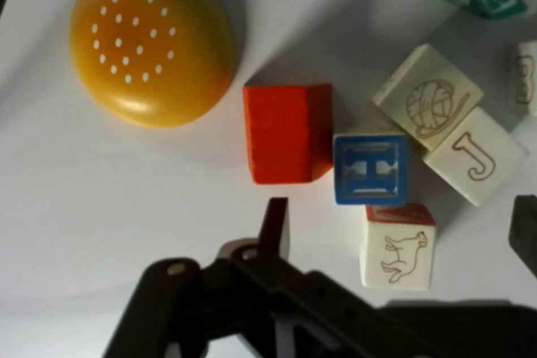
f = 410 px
Input: Can you tell how far the wooden block at 481,154 is from the camera?
Output: Close to 16.5 cm.
Input: Please work out how wide the wooden block at 481,154 is.
Output: About 3.0 cm.
